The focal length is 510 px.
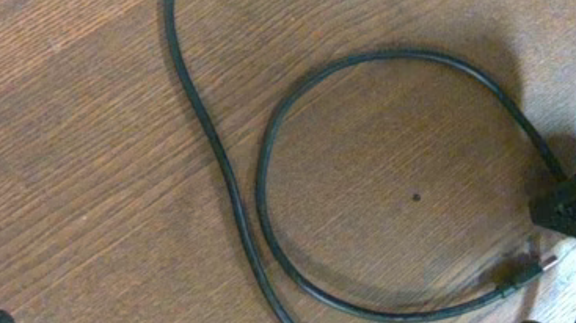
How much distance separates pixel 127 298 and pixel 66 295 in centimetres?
3.2

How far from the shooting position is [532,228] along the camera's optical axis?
0.309 m

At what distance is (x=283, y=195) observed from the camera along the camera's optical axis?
11.39 inches

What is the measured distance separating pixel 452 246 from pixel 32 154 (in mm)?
243

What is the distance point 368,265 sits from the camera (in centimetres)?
29.2

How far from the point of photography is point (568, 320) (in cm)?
30.6

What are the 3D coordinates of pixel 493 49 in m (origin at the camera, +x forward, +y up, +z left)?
(0.320, 0.070, -0.128)

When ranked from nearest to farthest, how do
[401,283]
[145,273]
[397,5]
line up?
[145,273] < [401,283] < [397,5]

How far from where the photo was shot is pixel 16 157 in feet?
0.887

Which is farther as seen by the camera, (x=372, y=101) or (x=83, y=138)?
(x=372, y=101)

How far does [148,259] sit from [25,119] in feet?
0.333

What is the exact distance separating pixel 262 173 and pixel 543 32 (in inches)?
7.93

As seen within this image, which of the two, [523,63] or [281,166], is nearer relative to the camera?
[281,166]

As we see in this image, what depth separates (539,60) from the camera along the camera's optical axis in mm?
323

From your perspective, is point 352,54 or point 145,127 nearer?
point 145,127

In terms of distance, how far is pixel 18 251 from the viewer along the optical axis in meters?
0.265

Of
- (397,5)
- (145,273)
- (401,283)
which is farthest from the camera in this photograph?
(397,5)

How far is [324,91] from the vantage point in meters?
0.300

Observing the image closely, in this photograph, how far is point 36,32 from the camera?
0.280 m

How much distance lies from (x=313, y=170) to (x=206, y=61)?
0.087 meters

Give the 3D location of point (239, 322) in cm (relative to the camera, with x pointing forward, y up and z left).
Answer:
(27.7, -8.8, 2.7)

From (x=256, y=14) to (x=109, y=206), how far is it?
0.138 metres

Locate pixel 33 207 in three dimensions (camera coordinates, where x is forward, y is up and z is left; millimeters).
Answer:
(269, -25, 136)
